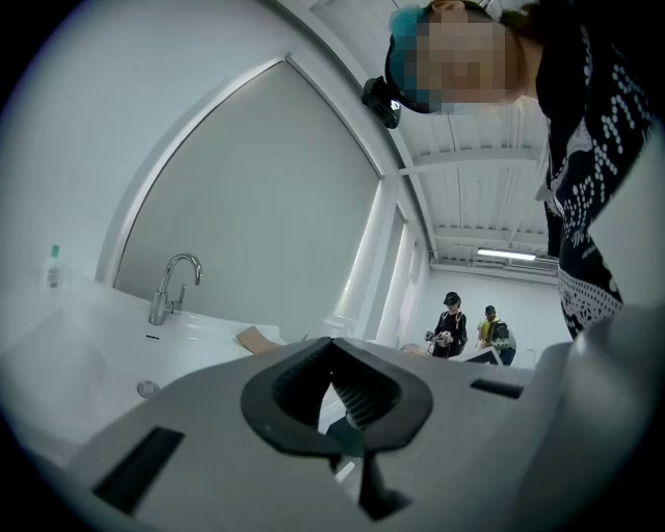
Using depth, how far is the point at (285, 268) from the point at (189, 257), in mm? Just about 617 mm.
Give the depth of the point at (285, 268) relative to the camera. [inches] About 38.4 in.
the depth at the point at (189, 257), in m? Roughly 0.373 m from the viewpoint.
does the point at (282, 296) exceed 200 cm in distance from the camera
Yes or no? no
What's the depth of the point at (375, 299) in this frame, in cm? About 203.5 cm.
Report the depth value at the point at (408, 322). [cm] The point at (408, 322) sits about 287.8 cm away.
